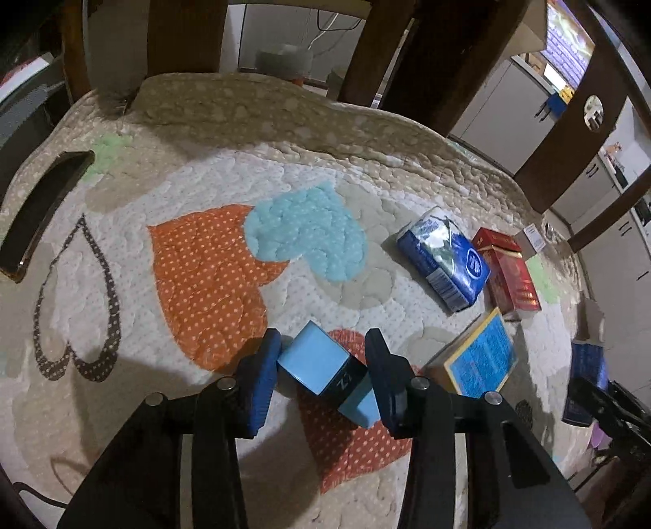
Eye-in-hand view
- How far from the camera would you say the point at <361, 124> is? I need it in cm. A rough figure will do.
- 20 centimeters
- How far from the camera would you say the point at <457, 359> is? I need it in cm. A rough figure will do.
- 14 centimeters
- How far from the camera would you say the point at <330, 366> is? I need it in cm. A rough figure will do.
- 11 centimeters
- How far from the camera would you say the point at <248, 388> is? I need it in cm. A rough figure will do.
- 8 centimeters
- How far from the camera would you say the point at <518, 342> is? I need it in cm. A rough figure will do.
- 18 centimeters
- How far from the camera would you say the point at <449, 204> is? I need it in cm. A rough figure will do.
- 24 centimeters
